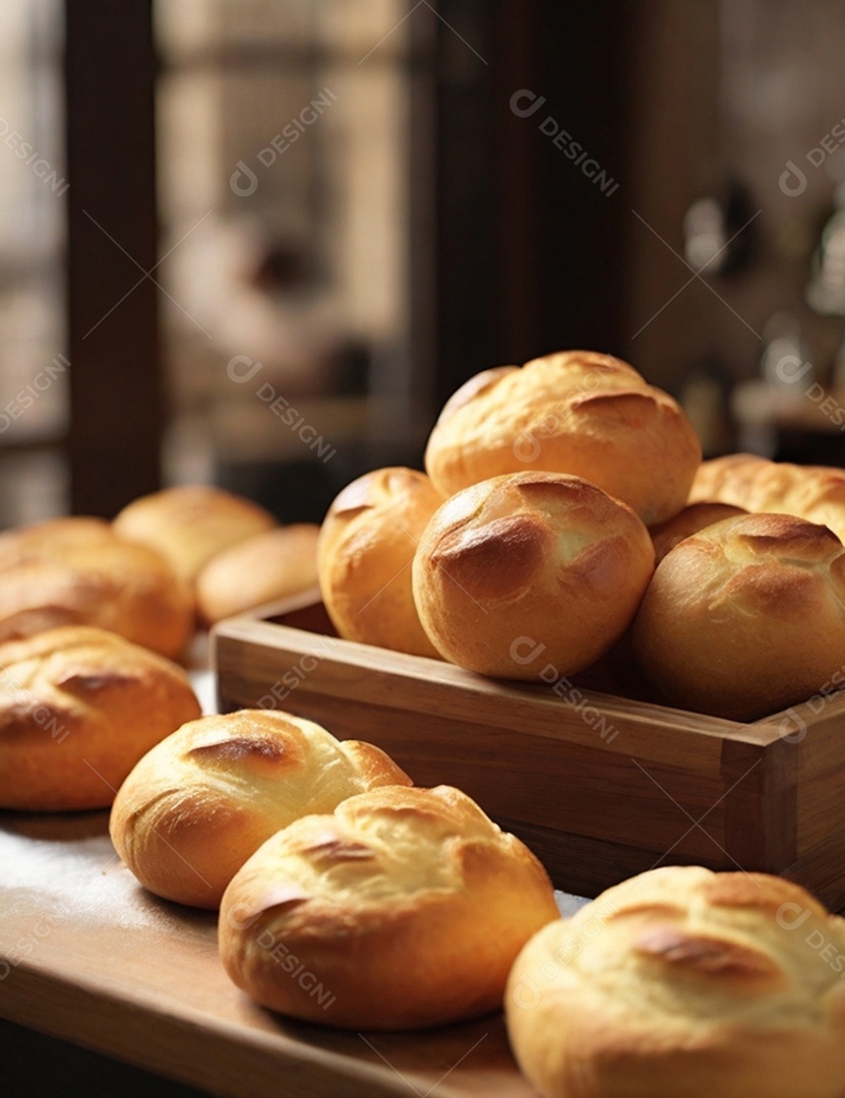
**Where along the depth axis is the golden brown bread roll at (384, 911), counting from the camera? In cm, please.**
About 61.1 centimetres

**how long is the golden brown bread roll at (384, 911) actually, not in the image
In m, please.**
About 0.100 metres

